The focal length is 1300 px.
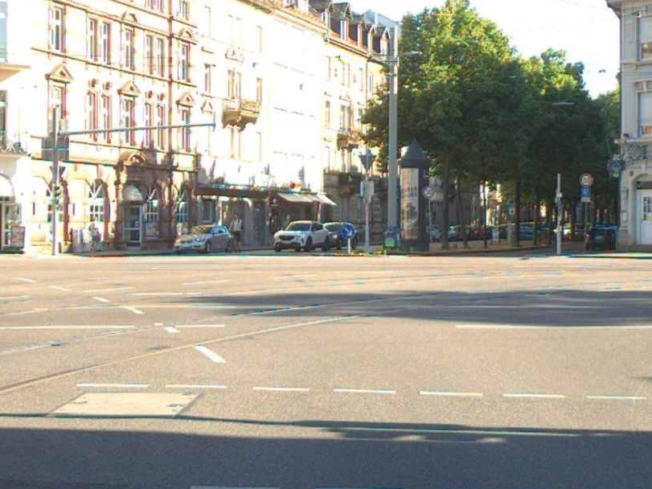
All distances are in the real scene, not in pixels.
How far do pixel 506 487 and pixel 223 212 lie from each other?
73436mm

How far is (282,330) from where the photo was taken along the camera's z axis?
15729mm

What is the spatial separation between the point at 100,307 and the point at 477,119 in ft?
166

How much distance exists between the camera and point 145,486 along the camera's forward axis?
715 cm

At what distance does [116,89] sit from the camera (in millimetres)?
67863

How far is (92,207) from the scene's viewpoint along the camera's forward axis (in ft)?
216

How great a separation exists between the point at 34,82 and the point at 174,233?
633 inches

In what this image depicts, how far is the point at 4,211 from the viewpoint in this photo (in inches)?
2347

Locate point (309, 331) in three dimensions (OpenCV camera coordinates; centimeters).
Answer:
(-19, 100, 1575)

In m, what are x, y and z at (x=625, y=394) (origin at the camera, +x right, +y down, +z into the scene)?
(2.49, 1.20, 10.74)

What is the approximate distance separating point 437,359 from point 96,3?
55898mm

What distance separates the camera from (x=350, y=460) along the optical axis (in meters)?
7.83

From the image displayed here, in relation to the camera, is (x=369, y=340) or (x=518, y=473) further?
(x=369, y=340)

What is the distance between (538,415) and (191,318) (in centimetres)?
853

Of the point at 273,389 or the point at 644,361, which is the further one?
the point at 644,361

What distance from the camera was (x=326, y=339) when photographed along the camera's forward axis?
14.9m

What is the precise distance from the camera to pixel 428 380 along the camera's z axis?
1143 centimetres

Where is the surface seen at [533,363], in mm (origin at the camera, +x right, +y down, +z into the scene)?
(2052, 1131, 12783)

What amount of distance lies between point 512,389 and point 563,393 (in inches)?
17.9

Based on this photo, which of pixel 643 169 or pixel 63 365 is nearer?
pixel 63 365

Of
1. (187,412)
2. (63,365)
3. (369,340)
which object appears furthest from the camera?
(369,340)

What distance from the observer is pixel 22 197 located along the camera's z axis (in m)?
59.5

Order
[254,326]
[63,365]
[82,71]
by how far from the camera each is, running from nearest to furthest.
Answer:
[63,365] → [254,326] → [82,71]
